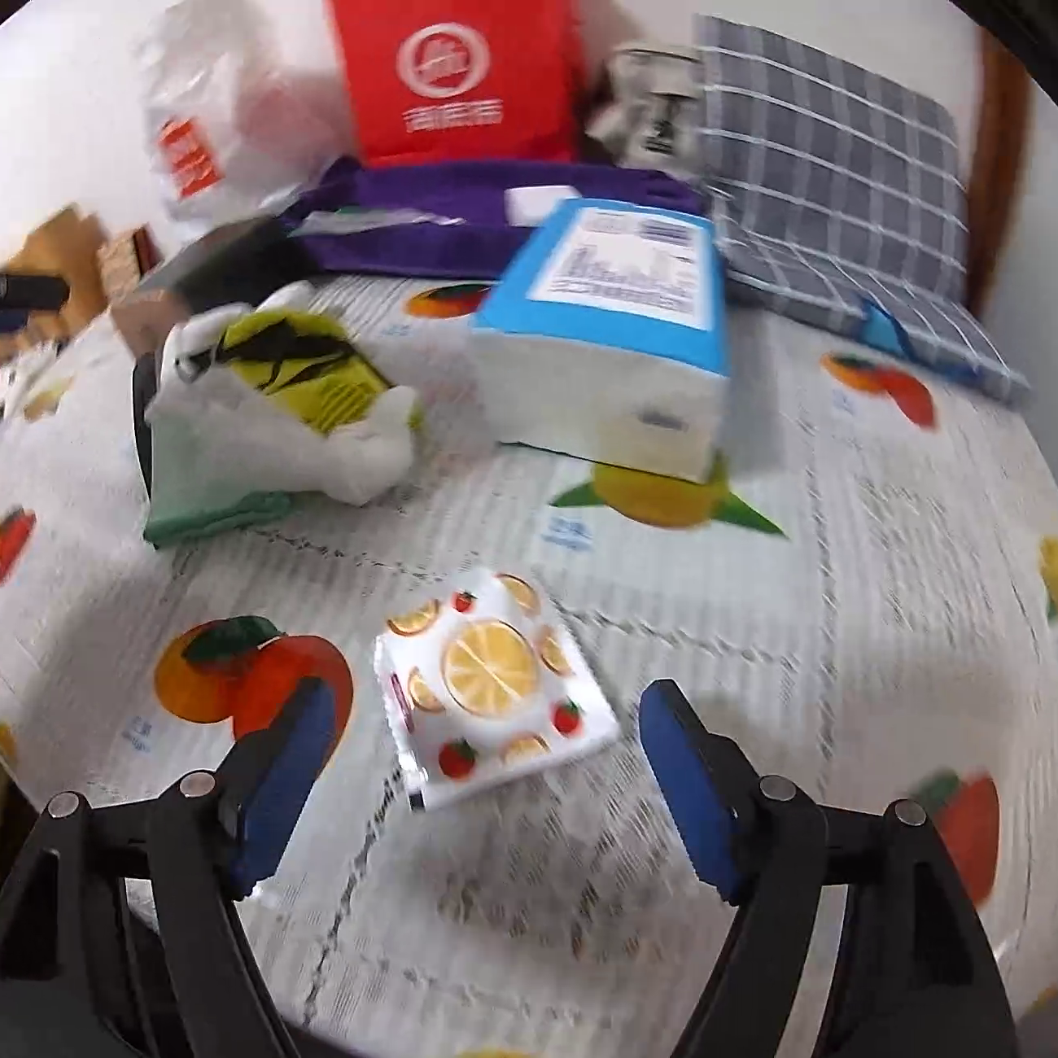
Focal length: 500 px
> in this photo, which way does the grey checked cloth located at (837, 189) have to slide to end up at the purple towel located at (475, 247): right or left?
left
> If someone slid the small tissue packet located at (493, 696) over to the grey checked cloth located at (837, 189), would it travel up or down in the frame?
up
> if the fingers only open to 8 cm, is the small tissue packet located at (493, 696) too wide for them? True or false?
false
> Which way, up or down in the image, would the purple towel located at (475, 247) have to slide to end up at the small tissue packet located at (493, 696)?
down
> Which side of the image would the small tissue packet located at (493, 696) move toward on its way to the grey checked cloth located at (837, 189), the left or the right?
right
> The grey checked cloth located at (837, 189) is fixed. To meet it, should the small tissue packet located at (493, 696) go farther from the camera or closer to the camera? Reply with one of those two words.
farther
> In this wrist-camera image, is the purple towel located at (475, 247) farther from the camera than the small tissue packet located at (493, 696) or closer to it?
farther
